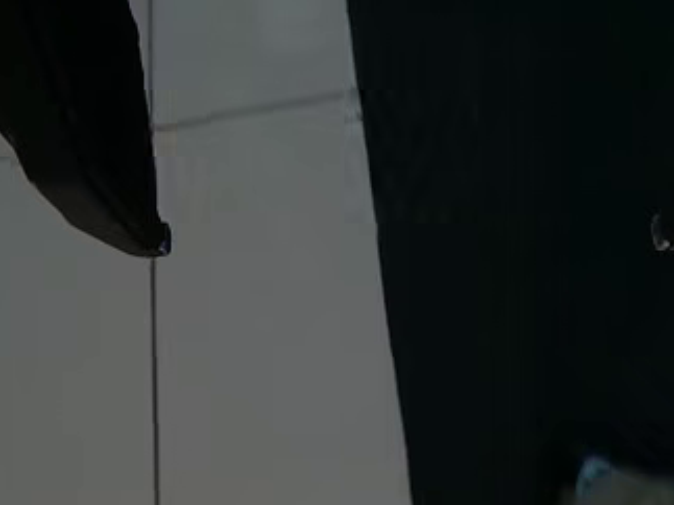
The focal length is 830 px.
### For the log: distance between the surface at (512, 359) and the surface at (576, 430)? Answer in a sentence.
It's about 1.7 in.

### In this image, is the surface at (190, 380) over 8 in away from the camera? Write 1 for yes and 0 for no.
1

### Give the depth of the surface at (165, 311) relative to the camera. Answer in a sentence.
The surface at (165, 311) sits about 16.4 in away.

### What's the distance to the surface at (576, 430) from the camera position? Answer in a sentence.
Its depth is about 13.7 in.

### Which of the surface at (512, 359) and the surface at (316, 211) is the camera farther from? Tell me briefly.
Looks like the surface at (316, 211).

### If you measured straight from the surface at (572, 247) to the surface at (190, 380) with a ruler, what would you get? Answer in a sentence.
The distance is about 7.6 in.

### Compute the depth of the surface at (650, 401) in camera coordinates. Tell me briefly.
About 13.7 in.

